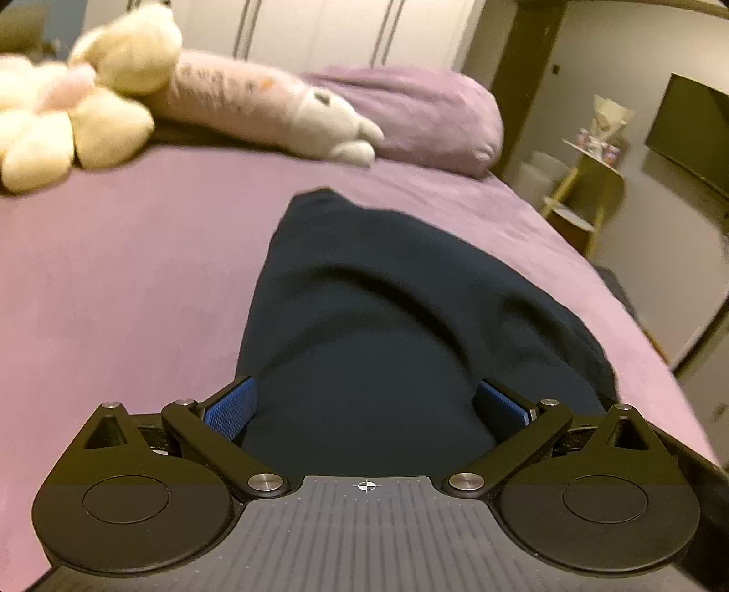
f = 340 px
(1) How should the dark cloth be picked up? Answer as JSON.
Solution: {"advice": "Pinch a raised fold of the fabric, close gently and lift slowly so it doesn't slip or snag."}
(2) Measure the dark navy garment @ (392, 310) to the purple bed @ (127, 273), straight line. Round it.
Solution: Straight line: 0.25 metres.
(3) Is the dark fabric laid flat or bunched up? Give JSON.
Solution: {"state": "bunched up"}
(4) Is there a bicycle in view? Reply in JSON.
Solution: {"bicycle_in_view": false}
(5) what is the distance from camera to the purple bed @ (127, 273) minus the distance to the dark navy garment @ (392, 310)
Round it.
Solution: It's 0.09 metres farther away.
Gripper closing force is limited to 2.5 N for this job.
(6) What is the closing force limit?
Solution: 2.5 N
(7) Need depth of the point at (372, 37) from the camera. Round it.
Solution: It's roughly 1.55 metres from the lens.
